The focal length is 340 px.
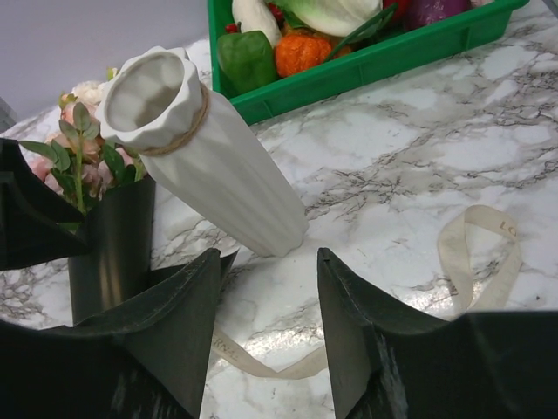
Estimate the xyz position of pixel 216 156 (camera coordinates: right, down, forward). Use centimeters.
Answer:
(-4.3, -3.6, 22.8)

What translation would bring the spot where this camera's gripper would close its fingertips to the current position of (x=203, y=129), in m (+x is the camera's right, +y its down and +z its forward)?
(-0.043, -0.071, 0.065)

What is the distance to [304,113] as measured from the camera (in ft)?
1.518

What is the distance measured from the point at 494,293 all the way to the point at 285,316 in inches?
7.99

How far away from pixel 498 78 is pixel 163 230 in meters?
0.454

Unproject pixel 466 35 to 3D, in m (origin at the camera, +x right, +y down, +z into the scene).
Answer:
(0.214, -0.204, 0.393)

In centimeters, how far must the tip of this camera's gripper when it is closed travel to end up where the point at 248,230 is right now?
16.6

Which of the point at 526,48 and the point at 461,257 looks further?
the point at 526,48

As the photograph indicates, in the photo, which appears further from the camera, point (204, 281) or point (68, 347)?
point (204, 281)

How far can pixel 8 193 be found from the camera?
31.3 cm

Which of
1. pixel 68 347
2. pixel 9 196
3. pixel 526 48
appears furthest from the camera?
pixel 526 48

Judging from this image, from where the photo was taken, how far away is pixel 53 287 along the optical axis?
49.1 centimetres

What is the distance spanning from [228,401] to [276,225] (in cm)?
19.3

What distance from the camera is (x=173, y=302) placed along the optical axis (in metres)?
0.088

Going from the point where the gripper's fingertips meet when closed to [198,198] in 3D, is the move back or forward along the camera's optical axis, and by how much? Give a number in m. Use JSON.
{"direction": "forward", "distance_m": 0.102}

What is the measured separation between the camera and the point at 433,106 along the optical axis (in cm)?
40.5

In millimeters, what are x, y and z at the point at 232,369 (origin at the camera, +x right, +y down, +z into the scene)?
(-52, 169, 364)

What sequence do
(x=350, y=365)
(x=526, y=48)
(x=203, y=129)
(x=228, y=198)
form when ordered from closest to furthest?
(x=350, y=365), (x=203, y=129), (x=228, y=198), (x=526, y=48)

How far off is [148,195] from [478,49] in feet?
1.522

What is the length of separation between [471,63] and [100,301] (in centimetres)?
52.0

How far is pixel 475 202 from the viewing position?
348 millimetres

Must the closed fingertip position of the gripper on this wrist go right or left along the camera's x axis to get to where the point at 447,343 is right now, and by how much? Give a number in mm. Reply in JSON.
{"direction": "right", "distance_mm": 25}

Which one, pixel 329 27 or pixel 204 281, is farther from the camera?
pixel 329 27

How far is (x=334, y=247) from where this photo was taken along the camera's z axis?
379 mm

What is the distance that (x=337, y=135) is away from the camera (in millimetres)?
433

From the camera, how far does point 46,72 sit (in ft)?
2.023

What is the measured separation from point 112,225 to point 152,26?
1.208 ft
